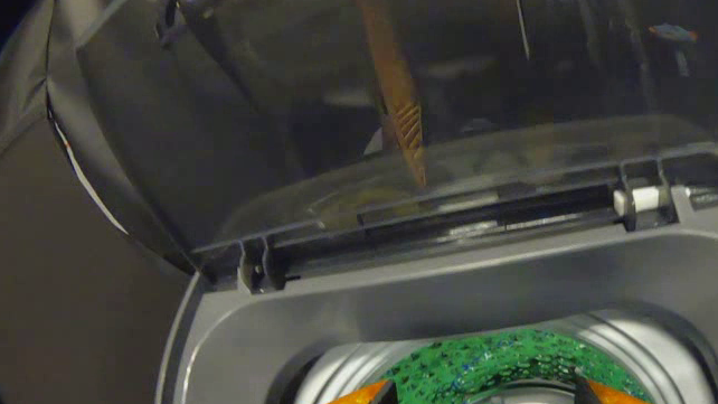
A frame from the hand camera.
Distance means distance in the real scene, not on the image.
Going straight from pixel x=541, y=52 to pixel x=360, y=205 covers 129 millimeters.
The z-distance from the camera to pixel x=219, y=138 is 197 millimeters.
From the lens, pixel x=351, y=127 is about 179 millimeters away.
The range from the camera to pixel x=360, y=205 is 206 millimeters.
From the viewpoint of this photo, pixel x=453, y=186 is 186 millimeters away.
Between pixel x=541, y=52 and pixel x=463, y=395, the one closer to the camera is pixel x=541, y=52.
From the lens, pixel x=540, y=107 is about 149 millimeters away.
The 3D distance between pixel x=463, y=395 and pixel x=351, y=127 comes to 184 millimeters.
